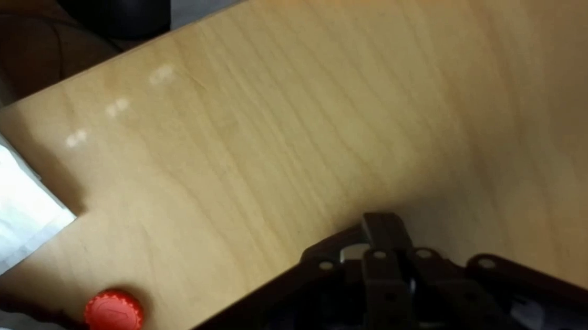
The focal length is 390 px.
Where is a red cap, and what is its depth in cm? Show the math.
Location: (114, 315)
Endpoints: (85, 306), (142, 325)
Size in the image = sqrt((142 - 85)^2 + (325 - 306)^2) = 60 px
True size: about 3.3 cm
Distance = focal length * true size / size in the image = 390 * 3.3 / 60 = 21.4 cm
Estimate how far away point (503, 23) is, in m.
0.167
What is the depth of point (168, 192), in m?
0.197
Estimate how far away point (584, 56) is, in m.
0.170
